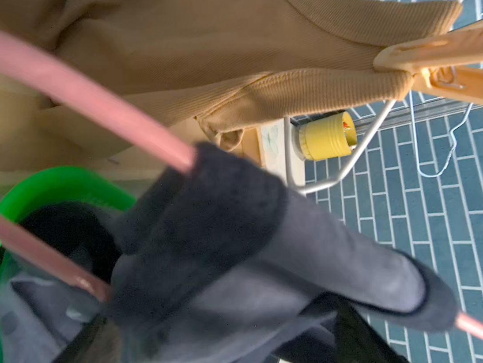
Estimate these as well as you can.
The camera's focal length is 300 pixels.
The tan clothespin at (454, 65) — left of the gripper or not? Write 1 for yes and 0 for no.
0
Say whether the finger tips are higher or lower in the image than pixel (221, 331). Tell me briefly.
In the image, the finger tips appear higher than pixel (221, 331).
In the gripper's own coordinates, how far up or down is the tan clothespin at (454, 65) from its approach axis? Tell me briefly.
Move 6.1 cm up.
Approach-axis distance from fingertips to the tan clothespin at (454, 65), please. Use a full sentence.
To be level with the tan clothespin at (454, 65), the gripper must still advance 5.3 cm.
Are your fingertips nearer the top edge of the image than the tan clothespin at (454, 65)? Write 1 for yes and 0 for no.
0.
